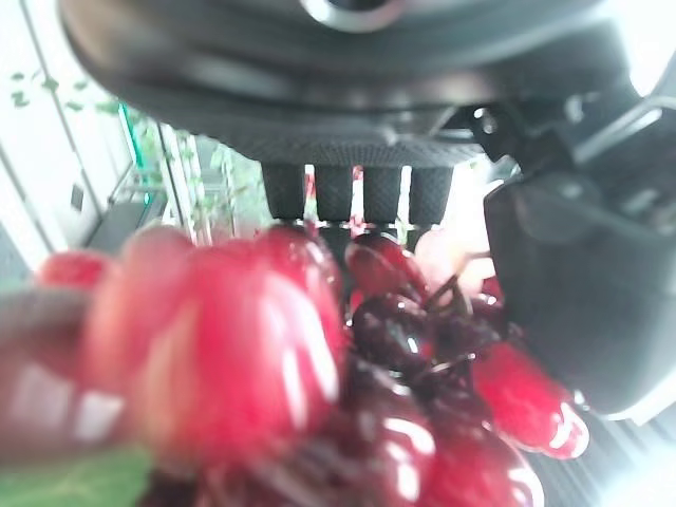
Input: If I'm looking through this camera, how far away is pixel (x=262, y=154)?
Output: In camera coordinates, pixel (x=262, y=154) has a depth of 3.1 inches.
Input: Between pixel (x=438, y=340) and pixel (x=96, y=22), which is nearer the lens?
Output: Comparing how far pixel (x=96, y=22) and pixel (x=438, y=340) are from the camera, the nearer is pixel (x=96, y=22).
Input: Give me the depth of pixel (x=259, y=151).
Output: Relative to the camera, pixel (x=259, y=151) sits at a depth of 3.0 inches.
Input: I need to know if pixel (x=633, y=247) is closer than 1.3 inches to the camera. (Y/N)
Output: N.
Input: Depth reading at pixel (x=504, y=443)?
Output: The z-distance from the camera to pixel (x=504, y=443) is 2.7 inches.
Input: I'd like the distance from the camera to pixel (x=500, y=417).
Output: Looking through the camera, pixel (x=500, y=417) is about 2.8 inches away.
